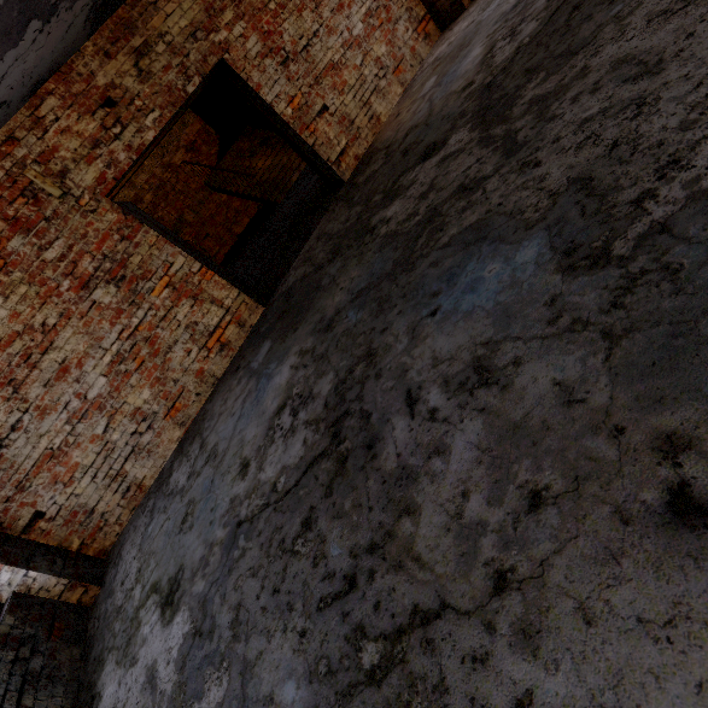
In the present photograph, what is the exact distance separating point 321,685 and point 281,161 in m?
12.1

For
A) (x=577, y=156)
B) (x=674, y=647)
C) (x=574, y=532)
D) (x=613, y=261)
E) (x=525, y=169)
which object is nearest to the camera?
(x=674, y=647)

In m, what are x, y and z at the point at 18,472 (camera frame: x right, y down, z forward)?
(-3.56, 1.26, 4.20)

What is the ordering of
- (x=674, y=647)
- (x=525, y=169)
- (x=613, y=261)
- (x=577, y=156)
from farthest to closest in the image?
(x=525, y=169)
(x=577, y=156)
(x=613, y=261)
(x=674, y=647)

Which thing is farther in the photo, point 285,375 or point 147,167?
point 147,167

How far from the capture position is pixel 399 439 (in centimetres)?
194

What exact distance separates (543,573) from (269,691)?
1.36 meters

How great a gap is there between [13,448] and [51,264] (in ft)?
6.52

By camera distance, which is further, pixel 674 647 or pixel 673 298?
pixel 673 298

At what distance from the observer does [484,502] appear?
1.42 meters

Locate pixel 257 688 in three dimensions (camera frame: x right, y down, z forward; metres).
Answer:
(-0.43, 1.51, 1.76)

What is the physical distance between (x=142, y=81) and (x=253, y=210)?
9967 mm

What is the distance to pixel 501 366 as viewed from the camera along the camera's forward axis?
171 centimetres

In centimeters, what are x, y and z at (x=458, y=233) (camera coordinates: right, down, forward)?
(72, -82, 261)

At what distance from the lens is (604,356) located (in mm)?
1374

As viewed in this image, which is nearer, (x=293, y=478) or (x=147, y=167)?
(x=293, y=478)

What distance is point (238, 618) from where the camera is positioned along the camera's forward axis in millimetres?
2137

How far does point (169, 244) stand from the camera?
15.8ft

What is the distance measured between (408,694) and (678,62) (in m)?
3.05

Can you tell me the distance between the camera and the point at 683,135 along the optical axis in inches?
64.7

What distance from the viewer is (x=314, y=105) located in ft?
18.7

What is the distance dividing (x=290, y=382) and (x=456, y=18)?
282 inches

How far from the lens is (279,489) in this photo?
255 centimetres
